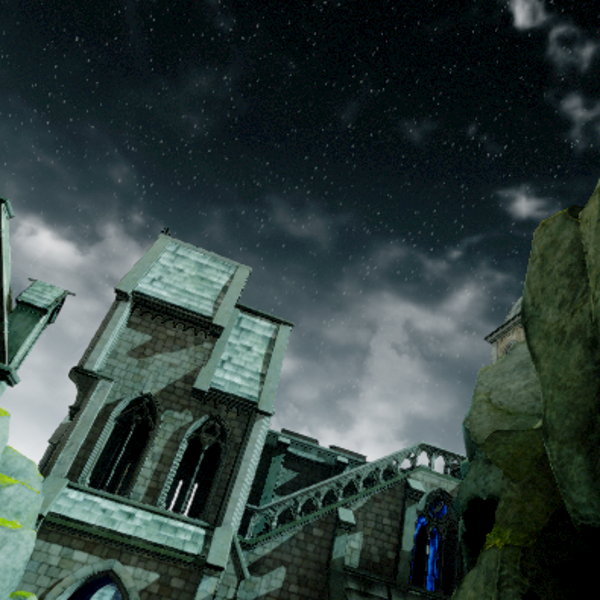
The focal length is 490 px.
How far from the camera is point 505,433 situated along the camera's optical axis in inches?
390

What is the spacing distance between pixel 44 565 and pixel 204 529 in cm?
560

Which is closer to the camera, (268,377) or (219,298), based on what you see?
(268,377)

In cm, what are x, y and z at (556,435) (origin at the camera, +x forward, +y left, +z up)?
(678, -368, -193)

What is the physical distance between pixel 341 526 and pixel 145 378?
1100 cm

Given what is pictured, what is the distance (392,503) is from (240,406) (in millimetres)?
8683

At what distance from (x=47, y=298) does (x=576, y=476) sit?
57.1 feet

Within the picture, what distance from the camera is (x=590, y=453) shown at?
20.3 ft

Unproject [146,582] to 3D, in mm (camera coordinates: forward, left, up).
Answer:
(18299, 5538, -10320)

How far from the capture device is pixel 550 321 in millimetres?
7837

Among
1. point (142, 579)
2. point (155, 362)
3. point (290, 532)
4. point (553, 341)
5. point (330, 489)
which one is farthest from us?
point (330, 489)

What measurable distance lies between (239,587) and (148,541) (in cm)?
407

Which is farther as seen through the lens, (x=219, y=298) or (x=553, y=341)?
(x=219, y=298)

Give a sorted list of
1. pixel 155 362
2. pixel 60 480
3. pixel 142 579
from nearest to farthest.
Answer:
pixel 142 579 → pixel 60 480 → pixel 155 362

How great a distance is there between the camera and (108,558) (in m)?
18.4

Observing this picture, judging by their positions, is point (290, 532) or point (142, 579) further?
point (290, 532)

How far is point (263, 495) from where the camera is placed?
24227mm

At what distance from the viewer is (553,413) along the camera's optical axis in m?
6.95

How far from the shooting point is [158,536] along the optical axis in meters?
19.0

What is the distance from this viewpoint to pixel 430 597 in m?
21.4

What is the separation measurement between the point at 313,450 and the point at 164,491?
833 centimetres

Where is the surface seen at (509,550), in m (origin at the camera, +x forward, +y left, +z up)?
(7.34, -3.23, -3.83)

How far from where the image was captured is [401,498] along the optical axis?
23.5 m
